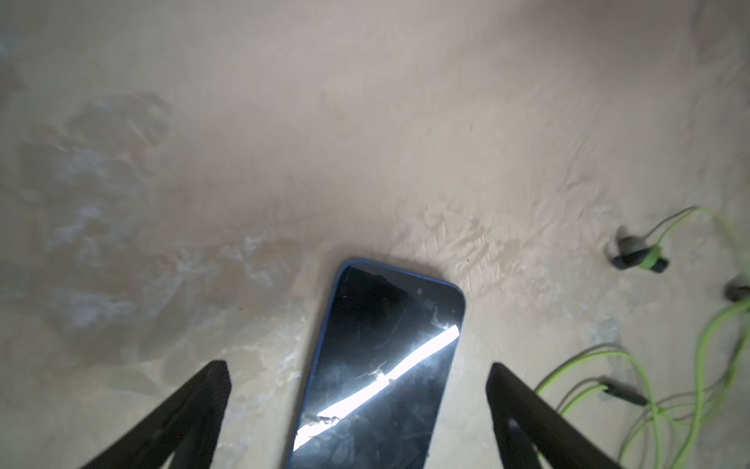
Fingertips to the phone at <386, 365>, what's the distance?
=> 1.7 in
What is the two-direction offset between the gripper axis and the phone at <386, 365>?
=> right by 0.5 in; down by 1.2 in
